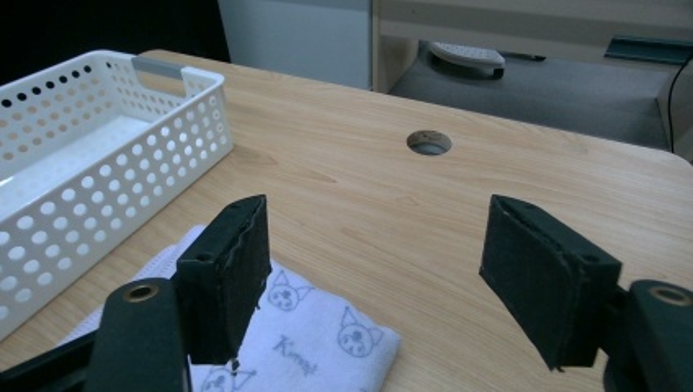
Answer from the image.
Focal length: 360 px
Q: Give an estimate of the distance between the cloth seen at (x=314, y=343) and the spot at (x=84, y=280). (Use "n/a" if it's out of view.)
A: 20.4 centimeters
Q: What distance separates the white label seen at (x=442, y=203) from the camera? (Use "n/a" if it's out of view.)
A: n/a
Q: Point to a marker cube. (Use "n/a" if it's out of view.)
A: n/a
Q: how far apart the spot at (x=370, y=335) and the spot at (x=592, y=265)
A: 16.3 centimeters
